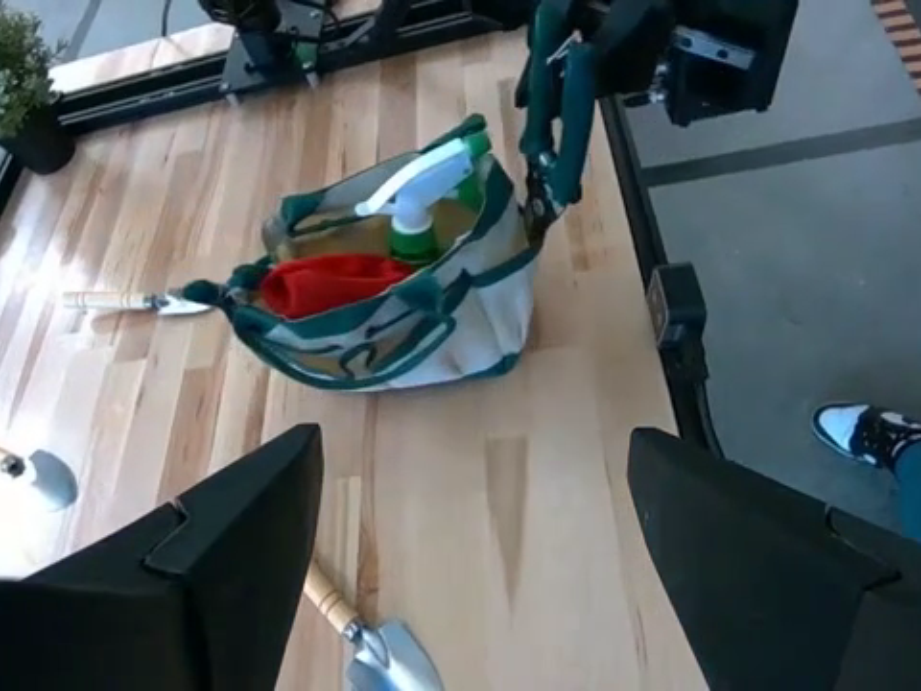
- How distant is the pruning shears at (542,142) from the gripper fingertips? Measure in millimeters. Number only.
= 265
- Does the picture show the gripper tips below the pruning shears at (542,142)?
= yes
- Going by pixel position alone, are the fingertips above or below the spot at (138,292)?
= below
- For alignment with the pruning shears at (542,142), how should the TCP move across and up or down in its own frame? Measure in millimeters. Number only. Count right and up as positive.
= 57, 47
